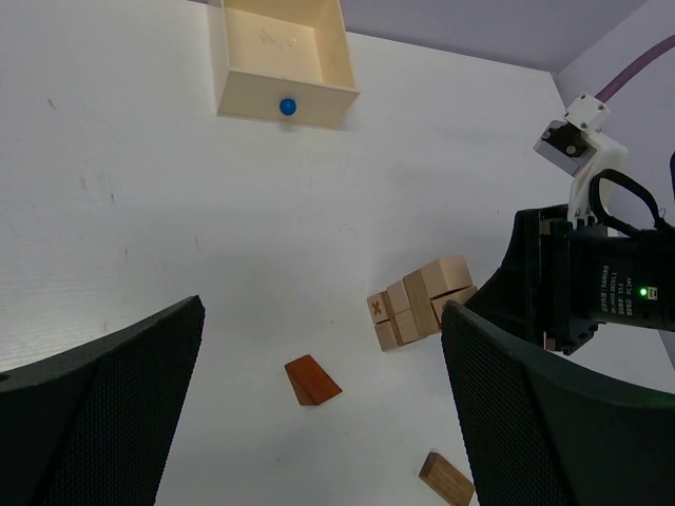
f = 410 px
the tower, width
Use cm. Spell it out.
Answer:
six centimetres
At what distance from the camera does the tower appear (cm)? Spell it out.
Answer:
thirty-nine centimetres
